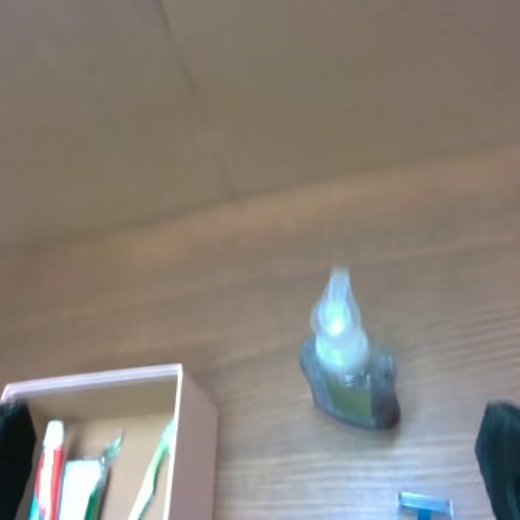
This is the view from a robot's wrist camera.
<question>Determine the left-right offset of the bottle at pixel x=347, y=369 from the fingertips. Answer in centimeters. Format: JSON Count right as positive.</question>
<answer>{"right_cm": 7.4}</answer>
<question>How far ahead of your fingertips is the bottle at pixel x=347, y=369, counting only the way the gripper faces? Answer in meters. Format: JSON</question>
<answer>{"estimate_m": 0.221}</answer>
